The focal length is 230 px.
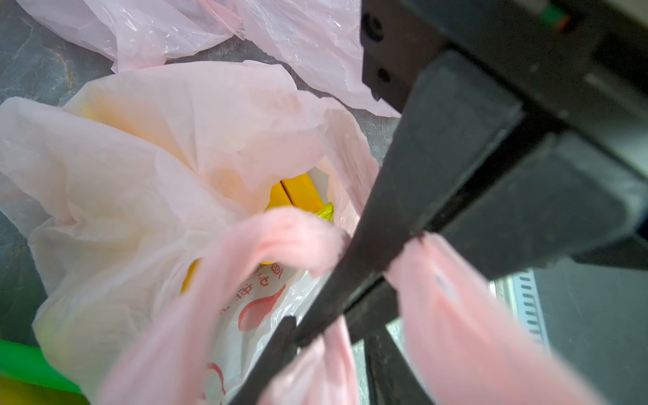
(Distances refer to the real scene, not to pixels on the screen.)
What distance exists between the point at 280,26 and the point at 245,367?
0.366m

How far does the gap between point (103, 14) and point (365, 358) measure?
38.8 centimetres

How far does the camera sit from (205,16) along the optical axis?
0.346m

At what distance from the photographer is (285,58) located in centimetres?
32.7

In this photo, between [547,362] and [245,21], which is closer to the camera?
[547,362]

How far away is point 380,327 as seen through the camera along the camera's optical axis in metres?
0.080

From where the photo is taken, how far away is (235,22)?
335mm

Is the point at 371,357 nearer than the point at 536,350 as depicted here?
No

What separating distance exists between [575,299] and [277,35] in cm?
56.9

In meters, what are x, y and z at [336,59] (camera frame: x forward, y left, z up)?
(0.318, -0.014, 0.183)

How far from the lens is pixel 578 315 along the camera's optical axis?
0.337m

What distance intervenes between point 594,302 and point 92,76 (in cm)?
79.8

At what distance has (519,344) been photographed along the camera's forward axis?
42mm

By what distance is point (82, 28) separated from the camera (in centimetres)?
26.6

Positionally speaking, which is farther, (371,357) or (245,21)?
(245,21)

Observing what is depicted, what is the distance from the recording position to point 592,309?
34.5 cm

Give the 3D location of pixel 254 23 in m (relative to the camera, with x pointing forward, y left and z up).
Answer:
(0.309, 0.098, 0.224)

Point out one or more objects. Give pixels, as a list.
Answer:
- bunched bag handle [452, 295]
